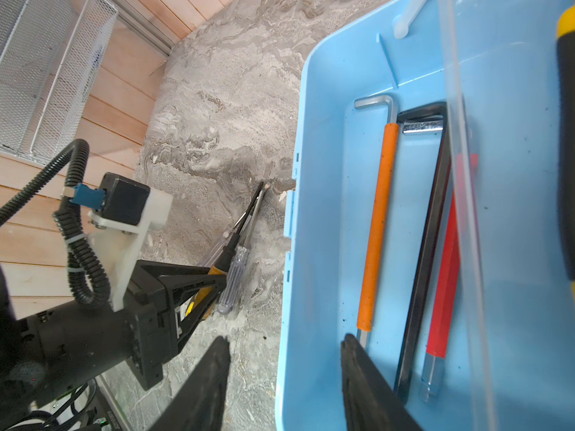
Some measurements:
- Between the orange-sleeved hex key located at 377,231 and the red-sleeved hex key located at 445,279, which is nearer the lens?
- I'd say the red-sleeved hex key.
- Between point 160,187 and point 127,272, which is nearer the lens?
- I'd say point 127,272.
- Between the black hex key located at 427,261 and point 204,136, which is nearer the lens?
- I'd say the black hex key located at 427,261.
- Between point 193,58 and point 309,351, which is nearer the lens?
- I'd say point 309,351.
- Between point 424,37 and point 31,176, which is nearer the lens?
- I'd say point 424,37.
